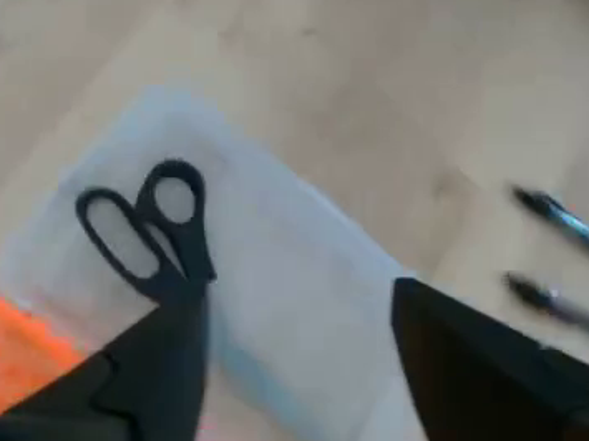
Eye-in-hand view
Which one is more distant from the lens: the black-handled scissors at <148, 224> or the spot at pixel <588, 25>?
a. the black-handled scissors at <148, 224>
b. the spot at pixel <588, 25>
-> b. the spot at pixel <588, 25>
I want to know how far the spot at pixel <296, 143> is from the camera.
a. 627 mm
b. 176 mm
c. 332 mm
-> c. 332 mm
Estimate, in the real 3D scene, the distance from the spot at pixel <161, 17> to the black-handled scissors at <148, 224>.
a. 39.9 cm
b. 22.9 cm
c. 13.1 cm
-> c. 13.1 cm
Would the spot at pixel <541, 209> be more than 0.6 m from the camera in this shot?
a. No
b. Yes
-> a. No
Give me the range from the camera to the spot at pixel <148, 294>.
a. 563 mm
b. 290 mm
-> b. 290 mm
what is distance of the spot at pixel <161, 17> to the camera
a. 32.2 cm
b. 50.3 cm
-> a. 32.2 cm
